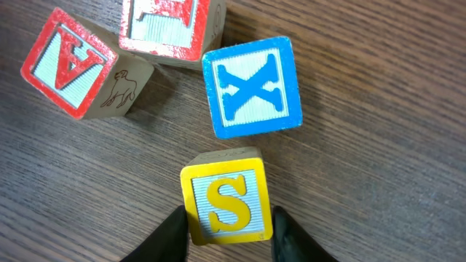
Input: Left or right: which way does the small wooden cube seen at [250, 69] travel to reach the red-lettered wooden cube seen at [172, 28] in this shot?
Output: left
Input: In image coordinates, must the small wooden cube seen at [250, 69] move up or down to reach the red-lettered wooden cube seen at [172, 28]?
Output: up
